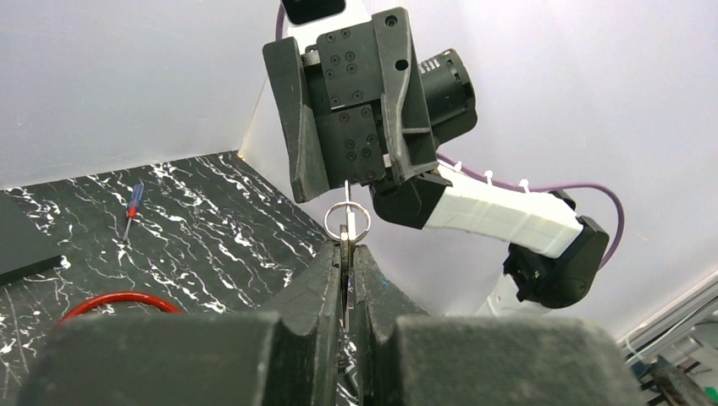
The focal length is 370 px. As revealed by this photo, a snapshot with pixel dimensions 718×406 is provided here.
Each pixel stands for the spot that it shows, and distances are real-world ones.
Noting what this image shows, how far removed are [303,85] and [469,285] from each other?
768 mm

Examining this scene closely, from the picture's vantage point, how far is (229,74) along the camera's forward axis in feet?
2.889

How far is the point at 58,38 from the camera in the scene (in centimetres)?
55.3

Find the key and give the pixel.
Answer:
[346, 235]

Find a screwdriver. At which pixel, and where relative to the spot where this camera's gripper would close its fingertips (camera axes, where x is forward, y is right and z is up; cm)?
(134, 203), offset (56.5, -42.7, 2.4)

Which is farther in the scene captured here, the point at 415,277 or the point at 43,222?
the point at 415,277

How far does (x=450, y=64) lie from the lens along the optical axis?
296mm

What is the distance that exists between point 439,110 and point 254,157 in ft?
2.832

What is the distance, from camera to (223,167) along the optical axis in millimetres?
974

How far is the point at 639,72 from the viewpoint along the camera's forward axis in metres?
0.611

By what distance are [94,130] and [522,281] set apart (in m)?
0.782

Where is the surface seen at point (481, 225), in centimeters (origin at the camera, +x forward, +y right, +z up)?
(38.8, 13.7, -2.0)

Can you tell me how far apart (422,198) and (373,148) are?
12.6cm

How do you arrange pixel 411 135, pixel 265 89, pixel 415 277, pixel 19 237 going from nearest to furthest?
pixel 411 135
pixel 19 237
pixel 415 277
pixel 265 89

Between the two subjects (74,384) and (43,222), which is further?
(43,222)

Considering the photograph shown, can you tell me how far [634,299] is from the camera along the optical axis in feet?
2.361

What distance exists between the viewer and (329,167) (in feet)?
0.800

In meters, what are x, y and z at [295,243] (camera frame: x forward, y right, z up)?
(0.876, -0.135, -0.088)

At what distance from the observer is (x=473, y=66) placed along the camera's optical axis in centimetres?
71.9
